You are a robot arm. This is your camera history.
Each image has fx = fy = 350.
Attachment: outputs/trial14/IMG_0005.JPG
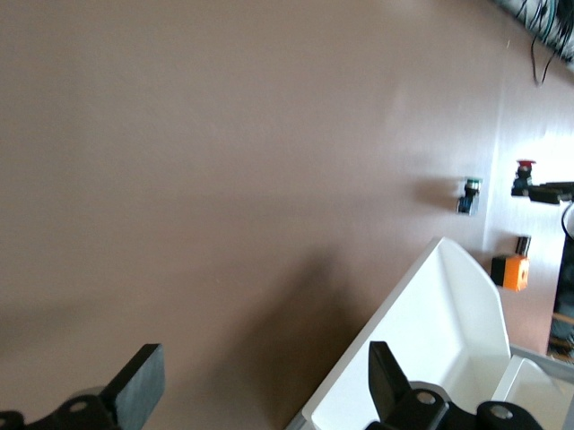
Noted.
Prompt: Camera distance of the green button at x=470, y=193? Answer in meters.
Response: approx. 0.734 metres

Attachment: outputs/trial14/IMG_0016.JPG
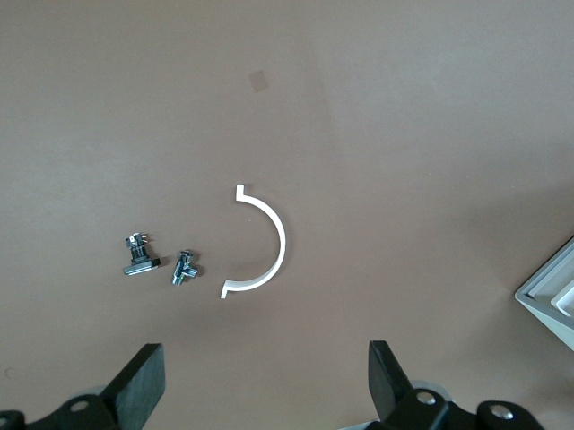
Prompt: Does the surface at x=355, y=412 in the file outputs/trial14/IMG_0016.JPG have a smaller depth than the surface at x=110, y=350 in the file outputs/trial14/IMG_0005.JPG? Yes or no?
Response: no

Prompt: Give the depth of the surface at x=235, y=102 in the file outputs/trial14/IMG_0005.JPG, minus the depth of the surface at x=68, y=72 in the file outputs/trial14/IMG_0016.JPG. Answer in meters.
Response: -0.173 metres

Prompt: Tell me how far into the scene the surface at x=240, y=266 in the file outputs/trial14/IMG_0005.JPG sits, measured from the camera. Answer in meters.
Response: approx. 0.416 metres

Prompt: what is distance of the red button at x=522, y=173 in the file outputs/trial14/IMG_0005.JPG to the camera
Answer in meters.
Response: approx. 0.824 metres

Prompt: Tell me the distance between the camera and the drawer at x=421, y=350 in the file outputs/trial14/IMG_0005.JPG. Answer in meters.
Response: approx. 0.456 metres

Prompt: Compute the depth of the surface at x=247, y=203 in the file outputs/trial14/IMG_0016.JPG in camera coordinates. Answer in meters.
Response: approx. 0.585 metres

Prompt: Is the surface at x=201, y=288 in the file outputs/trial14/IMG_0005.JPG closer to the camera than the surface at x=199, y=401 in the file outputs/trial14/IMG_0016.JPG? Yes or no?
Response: yes

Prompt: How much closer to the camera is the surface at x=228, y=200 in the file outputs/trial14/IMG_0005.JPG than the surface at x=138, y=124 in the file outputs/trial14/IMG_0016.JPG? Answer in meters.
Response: 0.173 metres

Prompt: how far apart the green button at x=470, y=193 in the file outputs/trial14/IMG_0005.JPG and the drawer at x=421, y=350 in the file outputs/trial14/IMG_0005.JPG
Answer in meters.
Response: approx. 0.417 metres

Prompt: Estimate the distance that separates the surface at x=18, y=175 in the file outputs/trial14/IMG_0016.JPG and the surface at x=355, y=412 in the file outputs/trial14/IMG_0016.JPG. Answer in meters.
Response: approx. 0.732 metres

